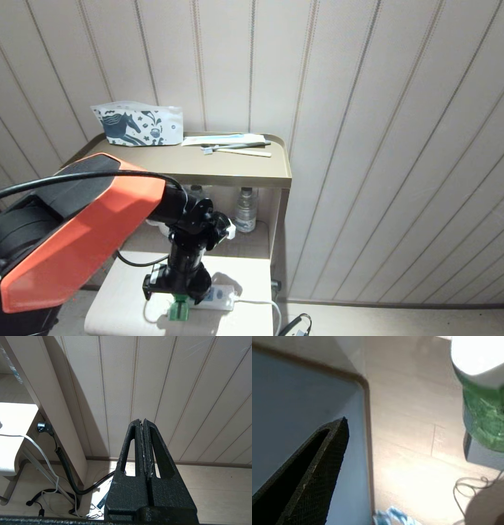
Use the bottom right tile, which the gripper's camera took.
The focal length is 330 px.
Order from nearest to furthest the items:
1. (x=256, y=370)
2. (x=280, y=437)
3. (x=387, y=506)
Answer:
1. (x=280, y=437)
2. (x=256, y=370)
3. (x=387, y=506)

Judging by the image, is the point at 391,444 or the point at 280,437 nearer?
the point at 280,437

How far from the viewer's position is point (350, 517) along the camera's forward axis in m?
1.709

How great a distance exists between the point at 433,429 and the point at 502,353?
1.293m

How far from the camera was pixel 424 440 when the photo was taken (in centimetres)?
143.3

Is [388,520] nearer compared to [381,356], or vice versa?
[381,356]

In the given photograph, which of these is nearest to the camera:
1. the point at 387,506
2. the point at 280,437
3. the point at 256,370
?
the point at 280,437

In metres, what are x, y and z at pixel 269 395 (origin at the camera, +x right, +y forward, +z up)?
(-0.384, 1.320, 0.126)

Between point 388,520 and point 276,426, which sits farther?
point 388,520

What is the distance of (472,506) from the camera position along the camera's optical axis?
5.130ft

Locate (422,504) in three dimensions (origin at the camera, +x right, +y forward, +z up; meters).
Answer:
(0.244, 1.768, -0.399)

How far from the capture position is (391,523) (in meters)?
2.022

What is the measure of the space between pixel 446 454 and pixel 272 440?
690 mm

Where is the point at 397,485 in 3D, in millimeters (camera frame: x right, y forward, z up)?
(106, 1759, -292)

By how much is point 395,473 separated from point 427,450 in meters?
0.296

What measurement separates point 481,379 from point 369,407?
1366 millimetres

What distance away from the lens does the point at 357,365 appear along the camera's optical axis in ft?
4.408

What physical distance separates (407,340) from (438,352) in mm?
118

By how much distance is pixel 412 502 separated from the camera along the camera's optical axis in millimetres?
1801

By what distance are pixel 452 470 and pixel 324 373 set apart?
0.683m

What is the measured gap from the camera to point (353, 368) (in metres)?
1.361

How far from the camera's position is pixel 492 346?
0.296ft

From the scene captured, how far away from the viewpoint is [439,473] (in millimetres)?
1537
